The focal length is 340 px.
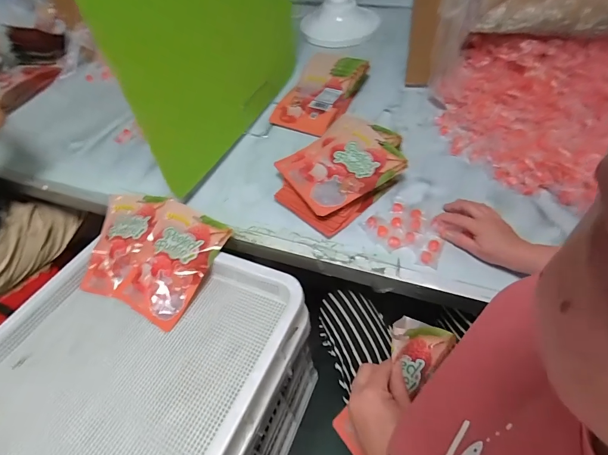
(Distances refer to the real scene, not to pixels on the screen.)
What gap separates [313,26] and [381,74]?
1.013 feet

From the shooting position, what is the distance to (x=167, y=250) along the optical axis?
2.087 ft

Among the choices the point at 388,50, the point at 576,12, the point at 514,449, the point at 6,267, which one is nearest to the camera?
the point at 514,449

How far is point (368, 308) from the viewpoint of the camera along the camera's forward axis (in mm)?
691

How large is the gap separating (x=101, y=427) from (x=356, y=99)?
0.888 metres

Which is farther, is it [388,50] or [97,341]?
[388,50]

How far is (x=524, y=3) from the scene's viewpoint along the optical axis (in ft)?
2.332

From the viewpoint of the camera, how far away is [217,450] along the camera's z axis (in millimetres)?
429

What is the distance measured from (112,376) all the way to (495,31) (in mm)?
1031

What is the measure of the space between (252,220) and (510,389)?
54.0cm

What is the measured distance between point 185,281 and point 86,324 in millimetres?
208

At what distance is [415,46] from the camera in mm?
821

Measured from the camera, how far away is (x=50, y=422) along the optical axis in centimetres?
56.1

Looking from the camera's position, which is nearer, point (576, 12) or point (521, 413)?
point (521, 413)

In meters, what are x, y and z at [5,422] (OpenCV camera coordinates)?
(-0.473, 0.310, 0.546)

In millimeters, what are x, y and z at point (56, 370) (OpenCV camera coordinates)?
(-431, 249, 600)

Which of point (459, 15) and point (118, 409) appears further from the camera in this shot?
point (459, 15)

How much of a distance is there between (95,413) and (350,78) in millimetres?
899

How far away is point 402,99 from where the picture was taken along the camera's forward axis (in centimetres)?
92.3

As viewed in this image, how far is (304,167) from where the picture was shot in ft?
2.404

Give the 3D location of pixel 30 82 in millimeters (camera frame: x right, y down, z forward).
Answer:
(-818, -434, 1028)

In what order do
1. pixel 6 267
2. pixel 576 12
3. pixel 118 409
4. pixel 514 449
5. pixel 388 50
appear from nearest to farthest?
pixel 514 449
pixel 118 409
pixel 576 12
pixel 6 267
pixel 388 50

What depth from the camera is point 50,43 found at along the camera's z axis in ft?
3.761
